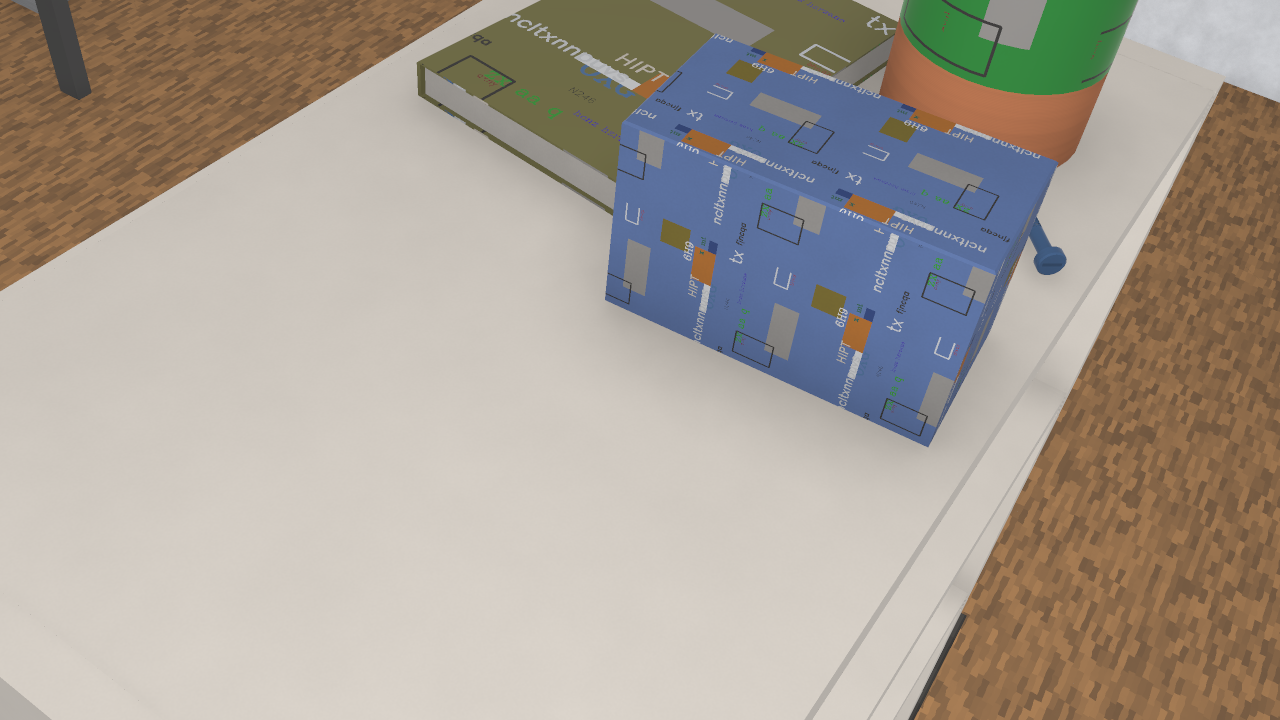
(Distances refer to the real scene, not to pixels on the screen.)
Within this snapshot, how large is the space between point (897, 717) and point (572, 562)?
2.345 ft

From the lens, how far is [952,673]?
189.2 centimetres

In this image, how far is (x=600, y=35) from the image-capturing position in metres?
0.535

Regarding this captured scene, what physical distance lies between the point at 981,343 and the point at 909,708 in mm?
630

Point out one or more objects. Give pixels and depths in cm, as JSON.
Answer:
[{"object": "box", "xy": [819, 231], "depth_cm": 37.8}]

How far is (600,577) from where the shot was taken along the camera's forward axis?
0.364 meters

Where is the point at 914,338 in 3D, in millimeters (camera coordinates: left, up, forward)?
(-84, 7, 385)

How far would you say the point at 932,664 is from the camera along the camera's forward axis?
942 millimetres

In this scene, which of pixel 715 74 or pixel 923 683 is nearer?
pixel 715 74

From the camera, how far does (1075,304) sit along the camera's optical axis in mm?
467

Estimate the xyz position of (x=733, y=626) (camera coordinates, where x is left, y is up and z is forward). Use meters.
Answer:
(-0.026, -0.076, 0.357)

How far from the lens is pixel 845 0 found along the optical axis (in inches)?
22.60

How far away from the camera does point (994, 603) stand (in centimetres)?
198.7

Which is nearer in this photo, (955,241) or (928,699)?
(955,241)

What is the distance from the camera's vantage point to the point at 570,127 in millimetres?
487

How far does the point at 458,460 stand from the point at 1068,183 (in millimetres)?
286

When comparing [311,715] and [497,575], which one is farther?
[497,575]

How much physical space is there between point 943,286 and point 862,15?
0.786 ft
